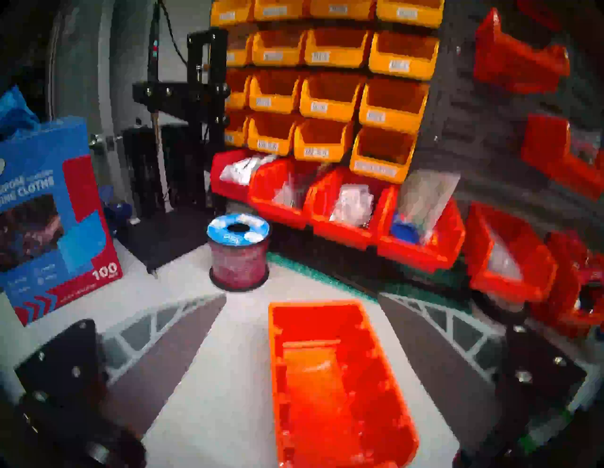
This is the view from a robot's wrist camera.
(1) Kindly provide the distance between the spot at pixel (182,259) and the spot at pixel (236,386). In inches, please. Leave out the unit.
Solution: 9.1
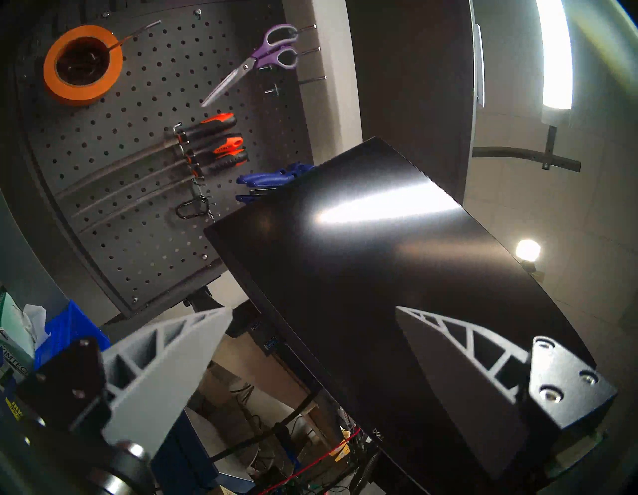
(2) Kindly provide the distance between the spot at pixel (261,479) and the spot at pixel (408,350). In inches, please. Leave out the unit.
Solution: 28.6
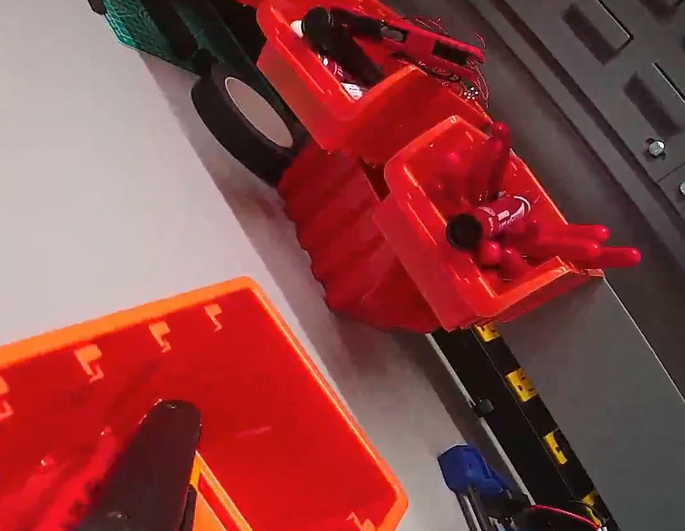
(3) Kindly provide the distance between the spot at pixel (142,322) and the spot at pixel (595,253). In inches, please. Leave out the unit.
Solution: 10.3
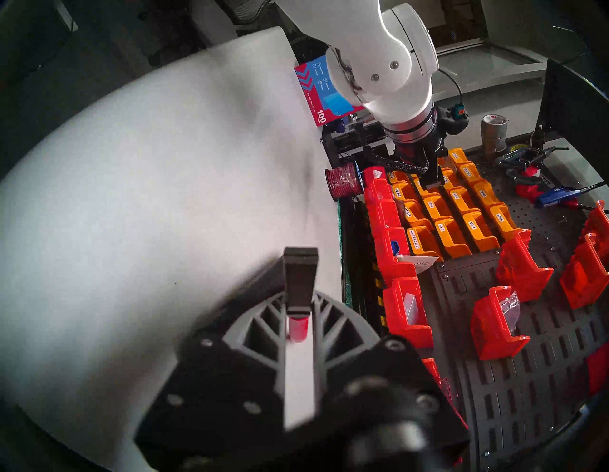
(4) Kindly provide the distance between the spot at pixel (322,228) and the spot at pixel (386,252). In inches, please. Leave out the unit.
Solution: 6.1
